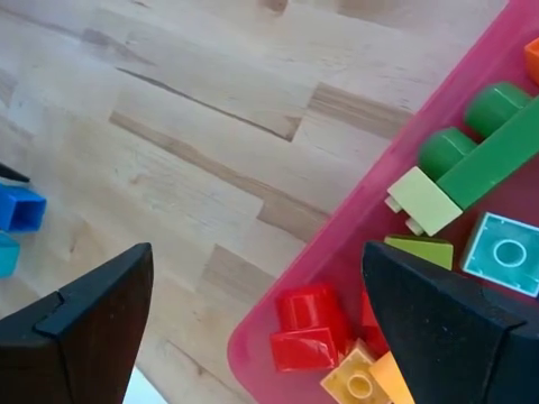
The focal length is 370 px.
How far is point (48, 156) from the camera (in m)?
0.341
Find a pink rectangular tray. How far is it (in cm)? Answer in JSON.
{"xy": [325, 269], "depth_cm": 23.5}
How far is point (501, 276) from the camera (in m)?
0.178
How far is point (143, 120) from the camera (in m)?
0.297
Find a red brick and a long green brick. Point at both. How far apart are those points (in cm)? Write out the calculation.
Red brick: at (307, 326), depth ≈ 18.6 cm
Long green brick: at (498, 134), depth ≈ 17.2 cm
Difference across the image ≈ 13.0 cm
Depth difference = 18.6 - 17.2 = 1.4 cm
Distance = sqrt(difference across the image^2 + depth difference^2) = sqrt(13.0^2 + 1.4^2) = 13.1 cm
